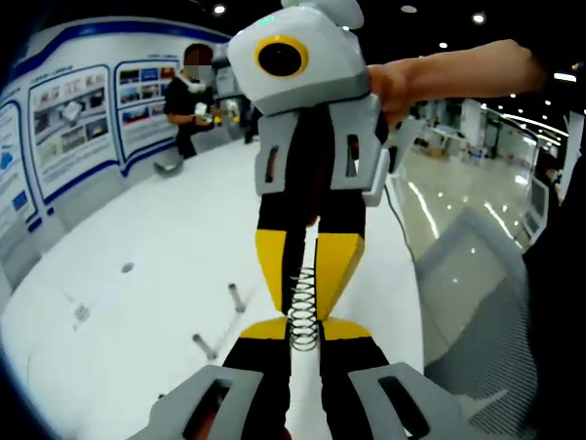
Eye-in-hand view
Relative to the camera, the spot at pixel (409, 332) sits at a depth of 0.24 m.
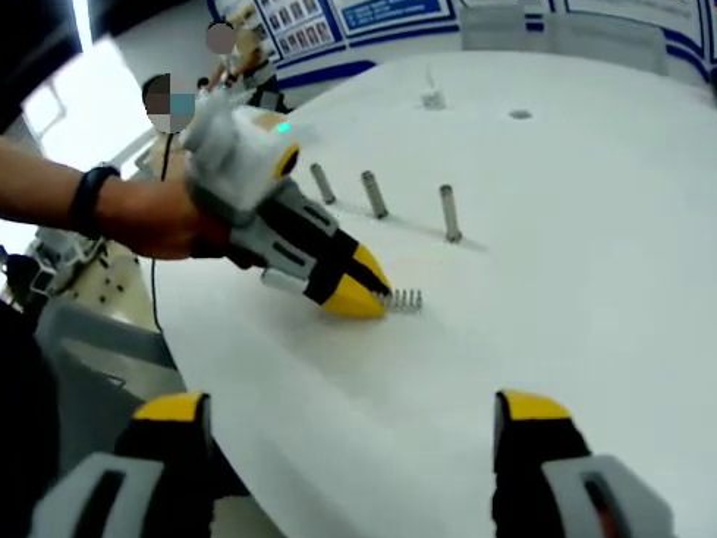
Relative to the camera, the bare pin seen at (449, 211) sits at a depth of 0.26 m.
